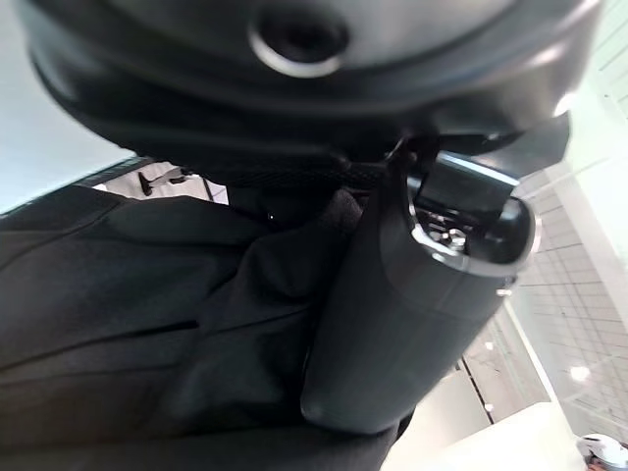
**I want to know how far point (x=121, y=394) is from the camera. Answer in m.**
0.122

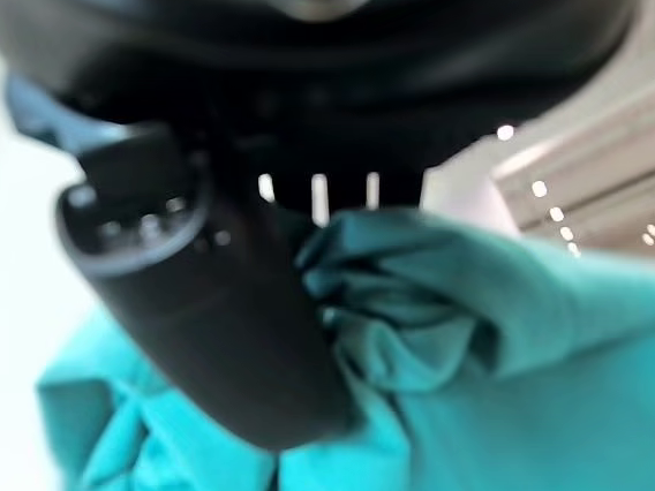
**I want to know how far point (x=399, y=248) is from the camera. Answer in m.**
0.083

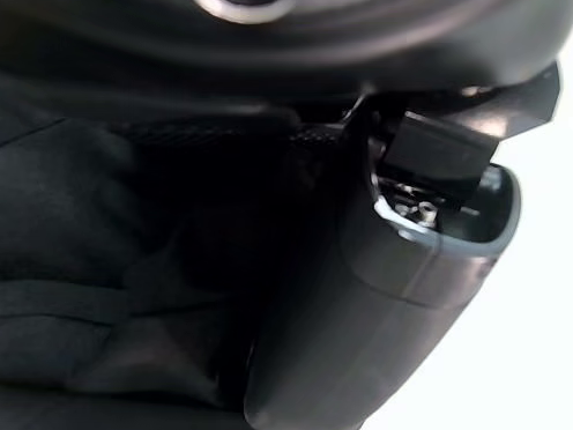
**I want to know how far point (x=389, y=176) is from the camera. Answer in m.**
0.063

